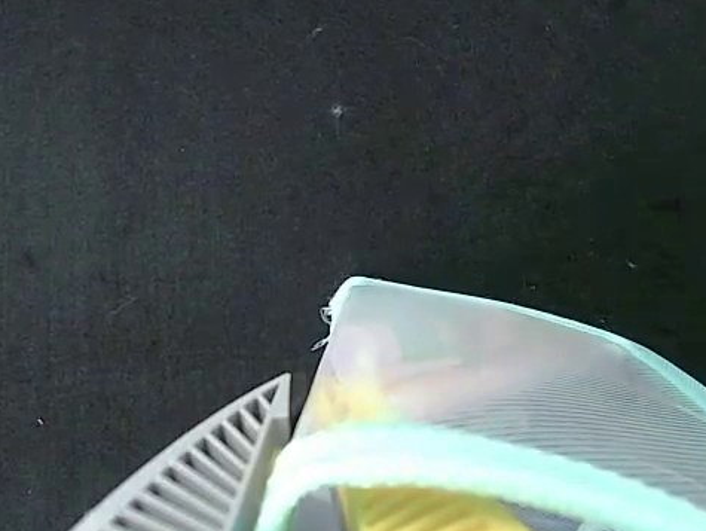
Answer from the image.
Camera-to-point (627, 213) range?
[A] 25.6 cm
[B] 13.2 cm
A
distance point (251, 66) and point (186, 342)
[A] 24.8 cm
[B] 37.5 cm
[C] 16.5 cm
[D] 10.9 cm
D
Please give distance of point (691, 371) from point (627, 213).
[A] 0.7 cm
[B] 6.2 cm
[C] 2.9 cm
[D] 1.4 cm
B
